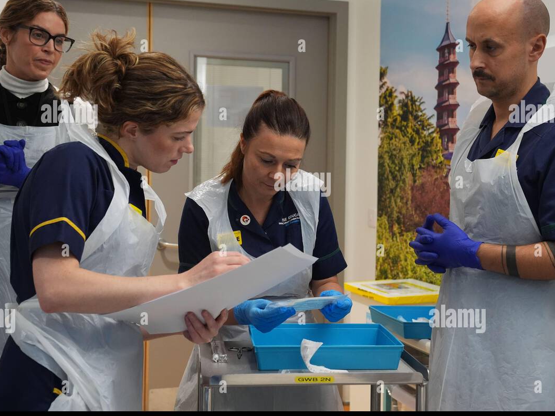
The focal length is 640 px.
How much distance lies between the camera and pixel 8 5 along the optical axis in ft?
6.63

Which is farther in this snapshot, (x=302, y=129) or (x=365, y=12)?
(x=365, y=12)

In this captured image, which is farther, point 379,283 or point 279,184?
point 379,283

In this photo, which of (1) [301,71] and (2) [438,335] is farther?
(1) [301,71]

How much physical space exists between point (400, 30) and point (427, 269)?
115 cm

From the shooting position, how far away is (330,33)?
349 centimetres

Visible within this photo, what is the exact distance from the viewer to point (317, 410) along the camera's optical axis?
1.59m

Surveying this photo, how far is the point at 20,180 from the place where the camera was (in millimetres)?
1946

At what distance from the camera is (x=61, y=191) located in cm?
108

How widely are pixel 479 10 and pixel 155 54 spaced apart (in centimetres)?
78

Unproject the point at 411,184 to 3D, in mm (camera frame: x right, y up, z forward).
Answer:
(631, 111, 2979)

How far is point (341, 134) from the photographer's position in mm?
3457

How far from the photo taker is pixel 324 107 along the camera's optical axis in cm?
352

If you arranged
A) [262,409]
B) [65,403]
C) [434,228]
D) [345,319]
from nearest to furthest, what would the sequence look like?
[65,403] < [262,409] < [434,228] < [345,319]

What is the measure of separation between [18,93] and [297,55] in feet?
5.71

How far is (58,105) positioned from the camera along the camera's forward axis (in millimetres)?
2127

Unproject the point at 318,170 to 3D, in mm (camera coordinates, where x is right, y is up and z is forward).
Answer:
(228, 205, 3501)

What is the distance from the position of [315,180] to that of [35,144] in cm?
91

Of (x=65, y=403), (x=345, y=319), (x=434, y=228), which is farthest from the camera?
(x=345, y=319)

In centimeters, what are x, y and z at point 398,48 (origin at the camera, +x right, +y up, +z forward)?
(59, 78, 308)

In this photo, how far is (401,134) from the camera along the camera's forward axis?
3072mm

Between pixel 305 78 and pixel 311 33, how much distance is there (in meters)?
0.24

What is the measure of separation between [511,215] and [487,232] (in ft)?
0.26
